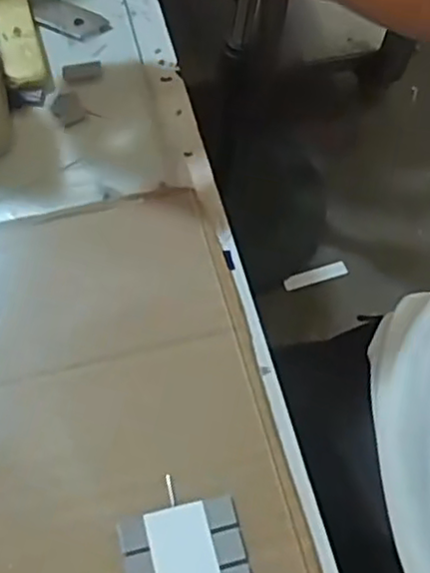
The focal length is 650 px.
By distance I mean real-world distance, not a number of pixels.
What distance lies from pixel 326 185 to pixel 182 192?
0.879 metres

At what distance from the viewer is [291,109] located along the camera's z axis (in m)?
1.127

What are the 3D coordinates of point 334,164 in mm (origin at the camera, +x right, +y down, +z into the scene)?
(203, -213, 1134)

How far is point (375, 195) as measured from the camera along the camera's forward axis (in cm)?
114.0

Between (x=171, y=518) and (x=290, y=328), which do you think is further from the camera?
(x=290, y=328)

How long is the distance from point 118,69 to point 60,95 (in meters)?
0.033

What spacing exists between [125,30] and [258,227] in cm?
79.1

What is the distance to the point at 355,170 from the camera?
113.7 centimetres

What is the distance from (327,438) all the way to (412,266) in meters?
0.536

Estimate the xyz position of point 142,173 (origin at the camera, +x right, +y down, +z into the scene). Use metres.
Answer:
(-0.033, -0.052, 0.291)

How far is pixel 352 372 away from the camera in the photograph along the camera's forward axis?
686mm

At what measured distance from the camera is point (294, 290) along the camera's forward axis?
109.1 cm

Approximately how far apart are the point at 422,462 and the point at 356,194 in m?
0.821

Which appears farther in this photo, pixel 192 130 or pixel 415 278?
pixel 415 278

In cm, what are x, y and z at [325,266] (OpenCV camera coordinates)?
(17.9, -3.9, 110.9)

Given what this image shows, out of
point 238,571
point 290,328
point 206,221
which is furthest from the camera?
point 290,328

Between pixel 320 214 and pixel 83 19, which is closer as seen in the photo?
pixel 83 19

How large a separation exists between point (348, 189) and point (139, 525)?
3.180 feet

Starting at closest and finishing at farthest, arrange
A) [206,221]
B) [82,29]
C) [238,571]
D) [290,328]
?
1. [238,571]
2. [206,221]
3. [82,29]
4. [290,328]

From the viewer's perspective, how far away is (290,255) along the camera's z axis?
1.106 metres

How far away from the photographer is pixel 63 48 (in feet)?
1.036

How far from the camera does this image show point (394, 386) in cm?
38.9

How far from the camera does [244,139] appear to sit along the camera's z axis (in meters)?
1.104
